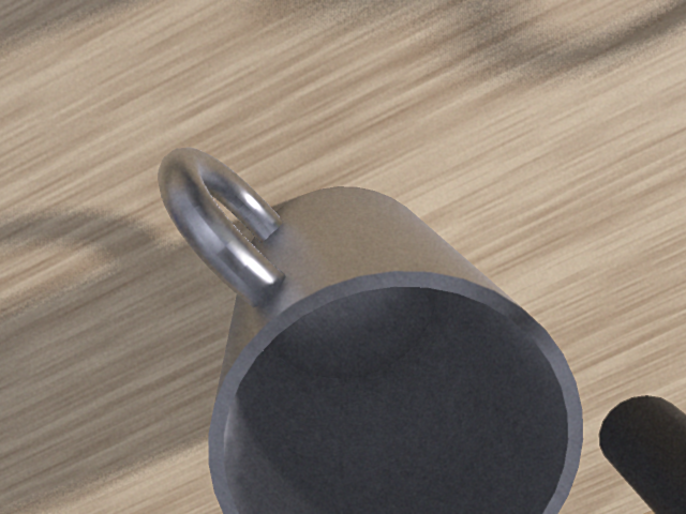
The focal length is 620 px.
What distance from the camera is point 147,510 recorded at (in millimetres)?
243

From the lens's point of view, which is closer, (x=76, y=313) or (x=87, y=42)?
(x=87, y=42)

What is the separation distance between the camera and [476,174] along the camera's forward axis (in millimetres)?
222

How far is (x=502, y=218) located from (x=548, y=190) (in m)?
0.019

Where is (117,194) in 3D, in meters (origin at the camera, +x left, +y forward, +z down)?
(0.078, 0.211, -0.022)

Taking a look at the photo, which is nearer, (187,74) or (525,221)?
(187,74)

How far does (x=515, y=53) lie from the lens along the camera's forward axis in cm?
21.3

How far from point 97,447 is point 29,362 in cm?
4.2

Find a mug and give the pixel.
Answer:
(370, 361)

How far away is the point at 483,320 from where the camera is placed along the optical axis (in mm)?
174

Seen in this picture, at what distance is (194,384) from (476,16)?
0.537 ft

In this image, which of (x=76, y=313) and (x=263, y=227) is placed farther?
(x=76, y=313)

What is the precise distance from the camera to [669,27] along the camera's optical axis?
0.216 meters

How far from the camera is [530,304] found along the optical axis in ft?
0.777

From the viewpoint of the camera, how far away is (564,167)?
0.225 m

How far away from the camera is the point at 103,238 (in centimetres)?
21.4

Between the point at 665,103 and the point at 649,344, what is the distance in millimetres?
89

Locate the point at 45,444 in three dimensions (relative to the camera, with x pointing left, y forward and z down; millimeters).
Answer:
(114, 232, 72)
